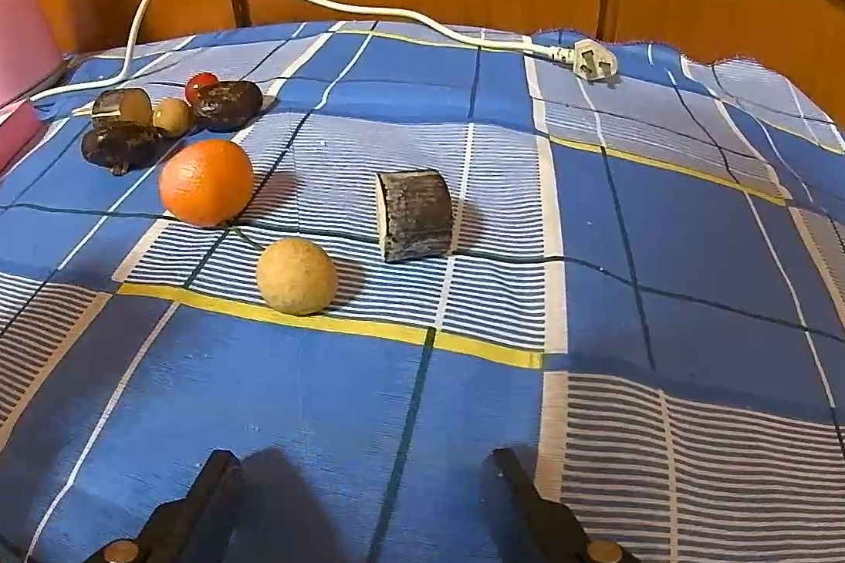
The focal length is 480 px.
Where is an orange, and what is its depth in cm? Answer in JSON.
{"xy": [206, 183], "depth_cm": 17.6}
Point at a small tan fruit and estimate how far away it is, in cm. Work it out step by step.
Location: (295, 274)
Endpoints: (256, 276), (336, 276)
Span in pixels = 336 - 256 = 80 px
Real span ≈ 2.7 cm
Depth = focal length · real span / span in pixels = 480 · 2.7 / 80 = 16.2 cm
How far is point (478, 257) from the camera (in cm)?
17.6
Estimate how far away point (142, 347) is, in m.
0.15
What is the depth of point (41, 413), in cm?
13.7
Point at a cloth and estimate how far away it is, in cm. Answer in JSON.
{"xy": [725, 340], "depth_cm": 14.2}
